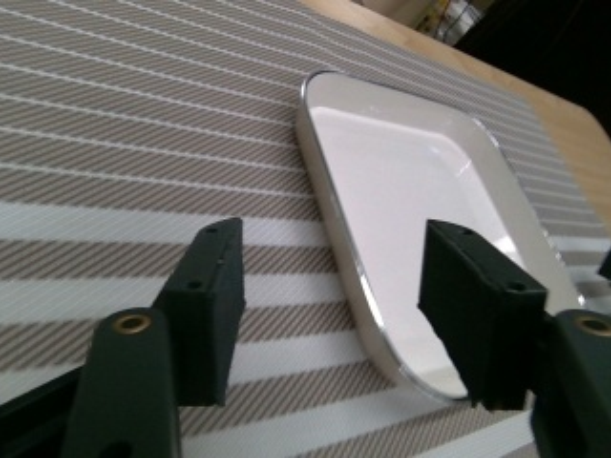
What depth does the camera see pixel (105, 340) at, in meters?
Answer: Roughly 0.060 meters from the viewpoint.
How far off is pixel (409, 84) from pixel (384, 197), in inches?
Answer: 4.4 inches or so.
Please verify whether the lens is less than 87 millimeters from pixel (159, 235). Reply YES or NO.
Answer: NO
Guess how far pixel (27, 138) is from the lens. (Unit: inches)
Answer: Depth: 4.8 inches.
